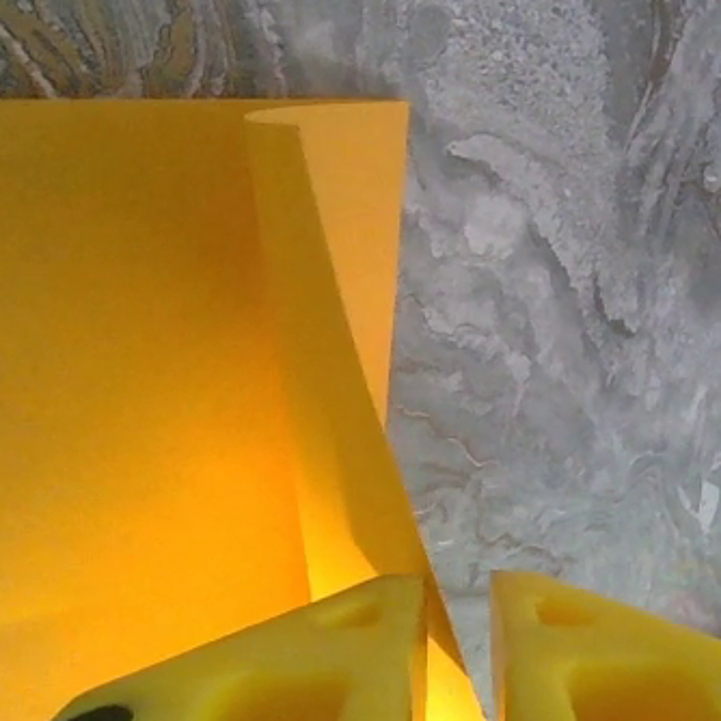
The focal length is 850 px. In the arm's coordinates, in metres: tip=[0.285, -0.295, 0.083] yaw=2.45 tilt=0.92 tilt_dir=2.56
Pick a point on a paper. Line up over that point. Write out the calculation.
Paper: pixel (65, 404)
Spot straight below the gripper: (132, 442)
Gap right in the picture ~ -0.009 m
Gap up in the picture ~ 0.009 m
Picture right, in the arm's axes = (cos(yaw), sin(yaw)) = (cos(2.45), sin(2.45)) = (-0.770, 0.638)
Picture up, in the arm's axes = (-sin(yaw), cos(yaw)) = (-0.638, -0.770)
Move = gap right * picture right + gap up * picture up = -0.009 * (-0.770, 0.638) + 0.009 * (-0.638, -0.770) = (0.001, -0.013) m
Target = tip + move = (0.285, -0.295) + (0.001, -0.013) = (0.286, -0.308) m
Length of the move = sqrt(0.001**2 + (-0.013)**2) = 0.013 m
Lined up before moving (within 0.02 m)? 0.013 < 0.02, so yes
